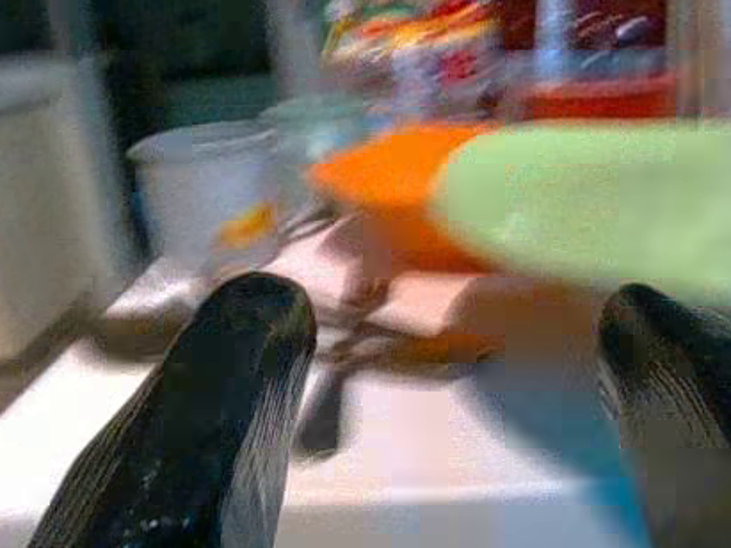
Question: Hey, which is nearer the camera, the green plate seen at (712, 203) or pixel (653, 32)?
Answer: The green plate seen at (712, 203).

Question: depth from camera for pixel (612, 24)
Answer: 0.554 m.

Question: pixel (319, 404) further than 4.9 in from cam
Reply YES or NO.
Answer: YES.

